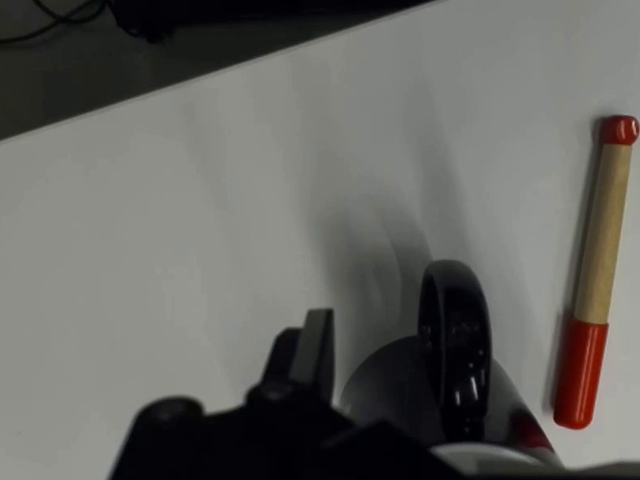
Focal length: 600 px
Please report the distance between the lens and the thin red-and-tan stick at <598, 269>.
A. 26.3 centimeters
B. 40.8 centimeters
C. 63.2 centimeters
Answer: A
